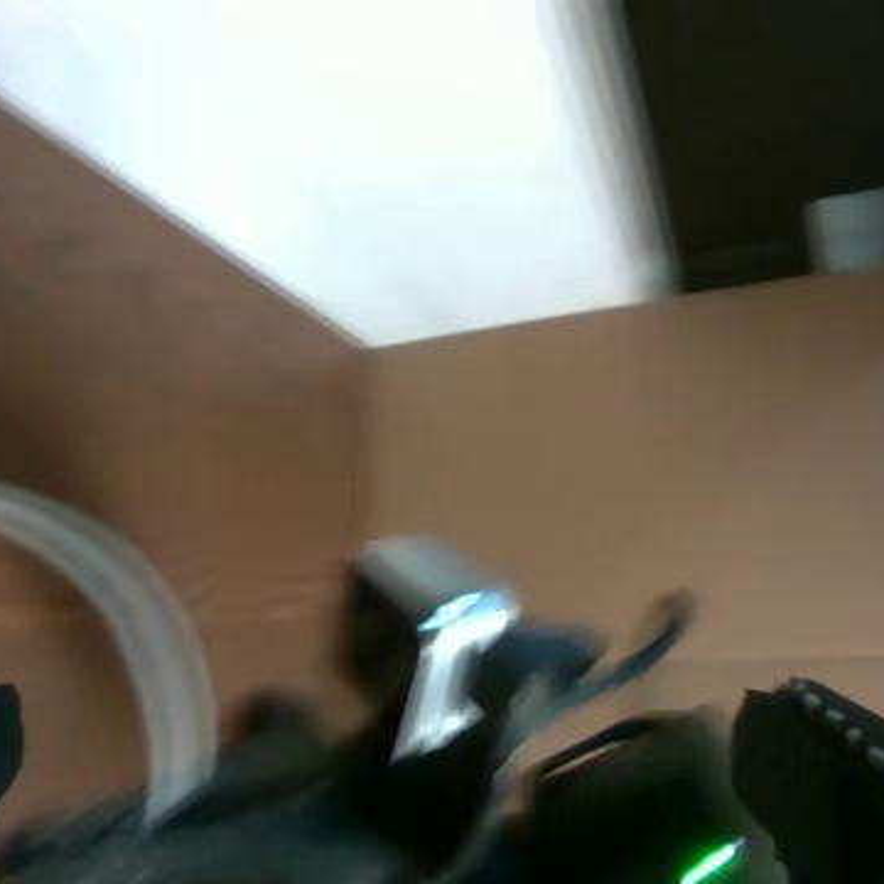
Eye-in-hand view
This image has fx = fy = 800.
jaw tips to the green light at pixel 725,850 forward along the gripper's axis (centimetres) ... 7.4
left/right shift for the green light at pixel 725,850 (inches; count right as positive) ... +3.7
